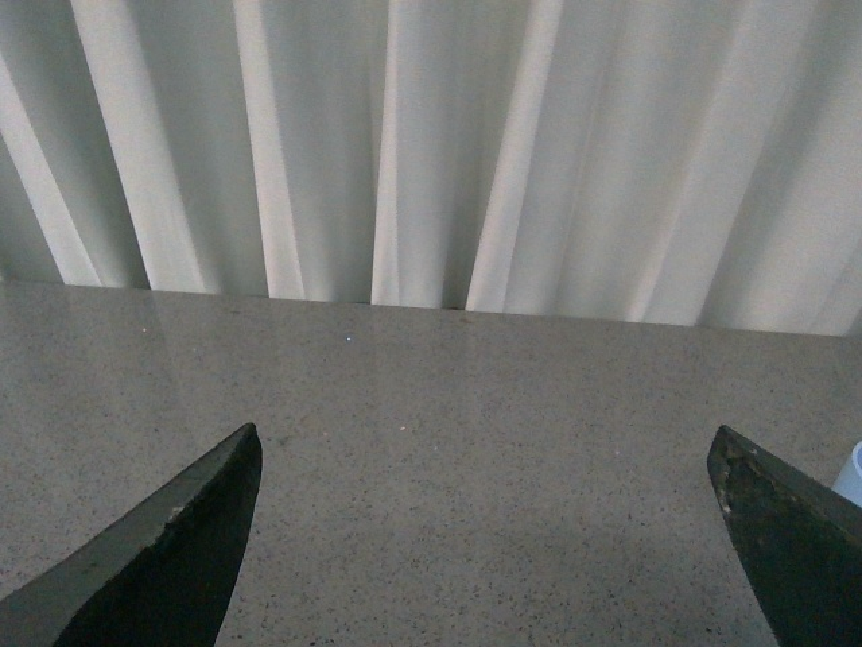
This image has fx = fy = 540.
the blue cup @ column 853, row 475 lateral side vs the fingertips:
right
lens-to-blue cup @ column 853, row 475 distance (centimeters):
33.4
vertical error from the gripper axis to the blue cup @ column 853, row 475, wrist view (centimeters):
17.5 down
